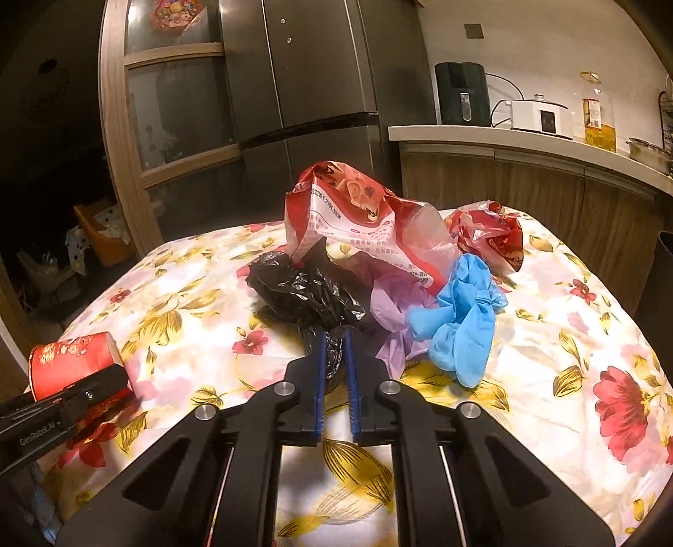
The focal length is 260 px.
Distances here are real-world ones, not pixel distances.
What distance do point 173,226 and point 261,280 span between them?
1078 mm

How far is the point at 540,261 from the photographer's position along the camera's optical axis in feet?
0.808

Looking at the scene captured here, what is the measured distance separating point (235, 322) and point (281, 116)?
887mm

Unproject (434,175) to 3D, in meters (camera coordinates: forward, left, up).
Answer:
(0.740, -0.316, 0.316)

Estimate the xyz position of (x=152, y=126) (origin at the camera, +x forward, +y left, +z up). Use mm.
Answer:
(768, 782, 640)

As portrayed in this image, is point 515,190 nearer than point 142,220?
Yes

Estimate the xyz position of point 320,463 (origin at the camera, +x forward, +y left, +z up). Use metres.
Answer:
(0.105, 0.007, -0.094)

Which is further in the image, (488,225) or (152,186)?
(152,186)

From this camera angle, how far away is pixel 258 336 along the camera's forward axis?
0.190 metres

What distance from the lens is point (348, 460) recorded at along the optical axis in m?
0.105

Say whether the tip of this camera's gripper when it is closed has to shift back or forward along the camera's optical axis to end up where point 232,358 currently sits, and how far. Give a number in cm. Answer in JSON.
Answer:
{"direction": "forward", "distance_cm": 4.4}

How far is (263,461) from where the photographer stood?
4.8 centimetres

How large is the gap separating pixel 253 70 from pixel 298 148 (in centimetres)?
43.0

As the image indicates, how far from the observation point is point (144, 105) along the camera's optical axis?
0.698 m

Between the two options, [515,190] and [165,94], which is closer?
[515,190]

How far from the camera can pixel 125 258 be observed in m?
1.312

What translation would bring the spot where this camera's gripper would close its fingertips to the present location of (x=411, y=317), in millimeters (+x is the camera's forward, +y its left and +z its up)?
(10, -42, 13)

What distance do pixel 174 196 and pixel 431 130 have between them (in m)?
1.045

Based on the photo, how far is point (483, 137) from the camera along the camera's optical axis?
56.4 cm

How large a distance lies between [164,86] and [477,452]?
1374 mm

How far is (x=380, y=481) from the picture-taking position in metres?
0.094

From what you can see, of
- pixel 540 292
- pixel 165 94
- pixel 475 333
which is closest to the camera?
pixel 475 333

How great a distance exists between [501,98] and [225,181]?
4.561 ft

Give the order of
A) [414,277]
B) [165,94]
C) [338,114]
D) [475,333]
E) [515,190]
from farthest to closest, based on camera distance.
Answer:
[165,94], [338,114], [515,190], [414,277], [475,333]

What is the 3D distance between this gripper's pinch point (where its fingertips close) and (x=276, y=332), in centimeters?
7.7

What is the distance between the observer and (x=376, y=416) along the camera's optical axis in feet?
0.226

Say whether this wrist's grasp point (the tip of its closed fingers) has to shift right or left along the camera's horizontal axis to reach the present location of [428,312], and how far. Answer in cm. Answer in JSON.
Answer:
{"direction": "right", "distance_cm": 5.2}
